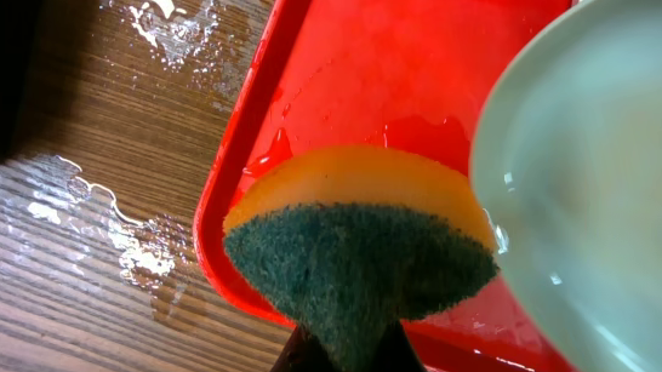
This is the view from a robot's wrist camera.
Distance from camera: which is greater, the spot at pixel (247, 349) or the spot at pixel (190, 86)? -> The spot at pixel (247, 349).
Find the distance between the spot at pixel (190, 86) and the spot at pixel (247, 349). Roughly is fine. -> Approx. 156 mm.
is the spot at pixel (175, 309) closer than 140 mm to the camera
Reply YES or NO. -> NO.
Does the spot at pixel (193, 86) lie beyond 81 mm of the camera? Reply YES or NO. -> YES.
